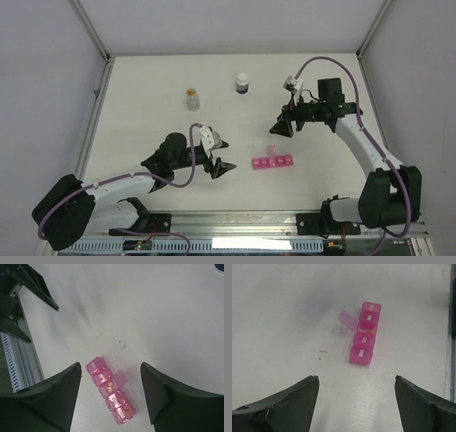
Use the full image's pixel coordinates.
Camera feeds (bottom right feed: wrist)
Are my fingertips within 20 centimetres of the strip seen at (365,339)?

Yes

